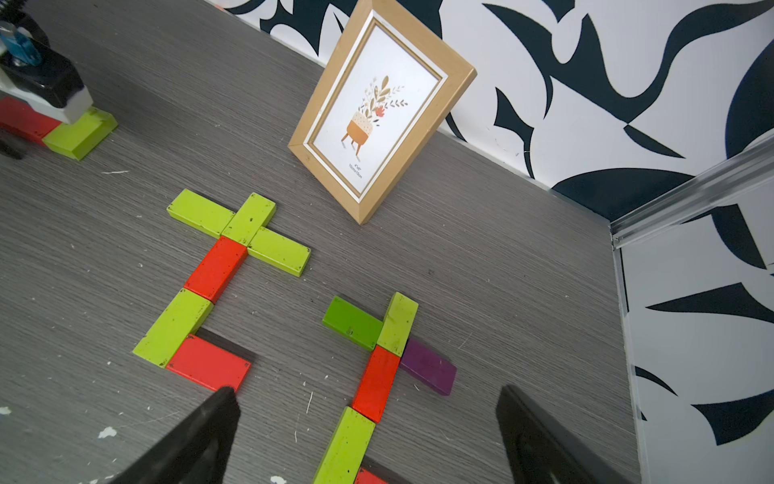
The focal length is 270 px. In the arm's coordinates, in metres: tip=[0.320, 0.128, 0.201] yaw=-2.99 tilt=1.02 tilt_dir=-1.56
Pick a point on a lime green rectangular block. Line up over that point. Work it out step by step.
Lime green rectangular block: at (350, 422)
Going straight down, the gripper lands at: (328, 410)
Gap right in the picture ≈ 0.020 m
Gap up in the picture ≈ -0.009 m
Picture right, in the arm's axes = (cos(yaw), sin(yaw)) = (cos(-2.99), sin(-2.99)) = (-0.989, -0.151)
Picture up, in the arm's axes = (-sin(yaw), cos(yaw)) = (0.151, -0.989)
Move = gap right × picture right + gap up × picture up = 0.020 × (-0.989, -0.151) + (-0.009) × (0.151, -0.989) = (-0.021, 0.006) m
Goal = tip + move = (0.320, 0.128) + (-0.021, 0.006) = (0.299, 0.134) m
Length of the move = √((-0.021)² + 0.006²) = 0.022 m
Lined up to begin with (within 0.02 m)? 0.022 ≥ 0.02, so no
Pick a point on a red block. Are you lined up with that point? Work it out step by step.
Red block: at (208, 281)
Going straight down, the gripper lands at: (328, 410)
Gap right in the picture ≈ -0.126 m
Gap up in the picture ≈ 0.097 m
Picture right, in the arm's axes = (cos(yaw), sin(yaw)) = (cos(-2.99), sin(-2.99)) = (-0.989, -0.151)
Picture up, in the arm's axes = (-sin(yaw), cos(yaw)) = (0.151, -0.989)
Move = gap right × picture right + gap up × picture up = -0.126 × (-0.989, -0.151) + 0.097 × (0.151, -0.989) = (0.139, -0.077) m
Goal = tip + move = (0.320, 0.128) + (0.139, -0.077) = (0.459, 0.051) m
Length of the move = √(0.139² + (-0.077)²) = 0.159 m
Lined up (within 0.02 m)? 0.159 ≥ 0.02, so no
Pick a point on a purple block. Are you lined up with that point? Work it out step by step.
Purple block: at (423, 364)
Going straight down, the gripper lands at: (328, 410)
Gap right in the picture ≈ 0.092 m
Gap up in the picture ≈ 0.040 m
Picture right, in the arm's axes = (cos(yaw), sin(yaw)) = (cos(-2.99), sin(-2.99)) = (-0.989, -0.151)
Picture up, in the arm's axes = (-sin(yaw), cos(yaw)) = (0.151, -0.989)
Move = gap right × picture right + gap up × picture up = 0.092 × (-0.989, -0.151) + 0.040 × (0.151, -0.989) = (-0.085, -0.053) m
Goal = tip + move = (0.320, 0.128) + (-0.085, -0.053) = (0.235, 0.075) m
Length of the move = √((-0.085)² + (-0.053)²) = 0.100 m
Lined up (within 0.02 m)? 0.100 ≥ 0.02, so no
